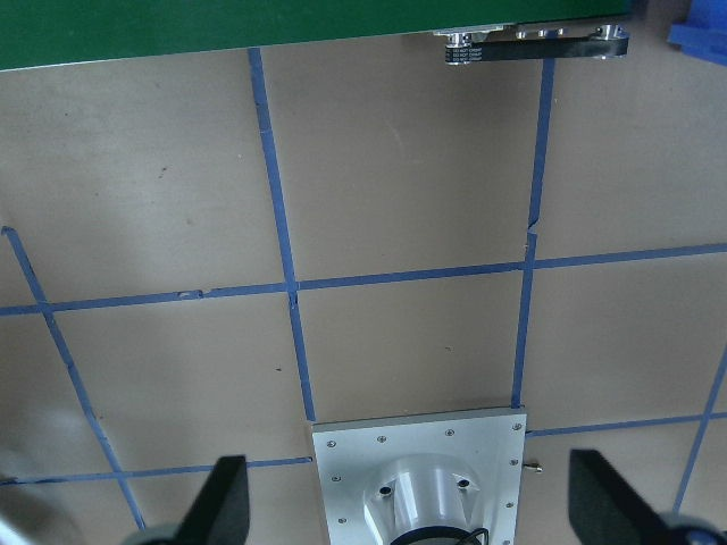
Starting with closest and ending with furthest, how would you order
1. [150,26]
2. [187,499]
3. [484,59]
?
[150,26] → [484,59] → [187,499]

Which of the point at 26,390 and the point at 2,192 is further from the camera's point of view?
the point at 26,390

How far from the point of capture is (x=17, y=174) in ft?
1.493

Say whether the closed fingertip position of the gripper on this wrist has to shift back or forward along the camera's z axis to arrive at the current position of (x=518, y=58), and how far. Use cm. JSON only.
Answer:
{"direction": "forward", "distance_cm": 21.7}

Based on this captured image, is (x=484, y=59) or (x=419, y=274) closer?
(x=484, y=59)

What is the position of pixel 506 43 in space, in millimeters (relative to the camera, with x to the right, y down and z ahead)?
(99, -162, 373)

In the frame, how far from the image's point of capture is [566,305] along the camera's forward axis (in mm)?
552

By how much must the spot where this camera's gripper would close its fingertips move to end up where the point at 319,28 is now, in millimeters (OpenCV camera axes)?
(-42, -217, 185)

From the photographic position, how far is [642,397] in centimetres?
62.3

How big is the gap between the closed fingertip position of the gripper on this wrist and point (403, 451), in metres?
0.499

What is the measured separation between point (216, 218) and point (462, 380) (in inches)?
12.62

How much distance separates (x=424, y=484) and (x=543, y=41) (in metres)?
0.483

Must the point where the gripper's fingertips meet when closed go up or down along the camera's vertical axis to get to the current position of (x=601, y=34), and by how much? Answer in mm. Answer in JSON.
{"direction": "up", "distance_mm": 222}

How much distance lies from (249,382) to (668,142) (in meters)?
0.476

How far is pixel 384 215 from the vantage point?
49.1 cm

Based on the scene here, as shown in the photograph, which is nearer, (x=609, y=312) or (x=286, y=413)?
(x=609, y=312)

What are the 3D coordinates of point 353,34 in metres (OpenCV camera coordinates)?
(-0.008, -0.157, 0.348)

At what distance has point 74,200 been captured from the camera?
46.9cm

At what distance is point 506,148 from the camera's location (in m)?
0.464

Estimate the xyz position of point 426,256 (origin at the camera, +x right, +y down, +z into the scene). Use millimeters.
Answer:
(59, -16, 514)

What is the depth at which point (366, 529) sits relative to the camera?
2.308ft

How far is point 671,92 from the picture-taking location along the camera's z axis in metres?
0.447

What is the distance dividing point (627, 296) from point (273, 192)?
0.376 m

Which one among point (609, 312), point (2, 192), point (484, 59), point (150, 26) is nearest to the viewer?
point (150, 26)

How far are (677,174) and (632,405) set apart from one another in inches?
11.41

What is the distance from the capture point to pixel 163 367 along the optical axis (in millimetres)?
567

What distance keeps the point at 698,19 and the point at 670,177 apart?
0.449 feet
